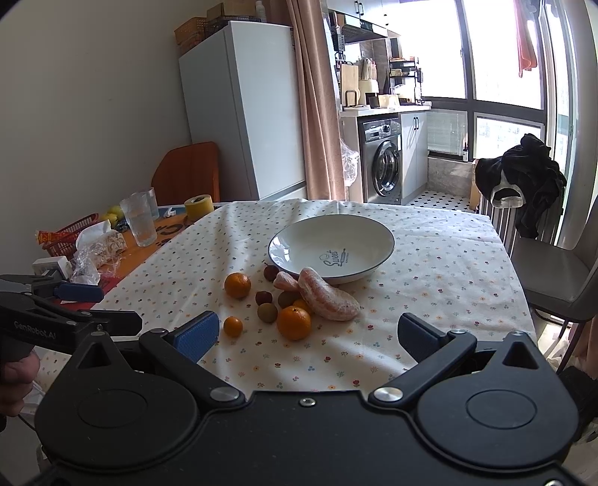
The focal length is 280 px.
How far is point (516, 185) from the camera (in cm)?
94.5
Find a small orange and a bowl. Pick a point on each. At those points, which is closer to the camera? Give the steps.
Small orange: pixel (293, 323), depth ≈ 31.9 cm
Bowl: pixel (343, 247), depth ≈ 49.8 cm
Depths: 31.9 < 49.8
Answer: small orange
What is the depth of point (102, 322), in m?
0.151
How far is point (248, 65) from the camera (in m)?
1.014
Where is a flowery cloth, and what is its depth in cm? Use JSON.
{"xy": [449, 272], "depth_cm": 40.0}
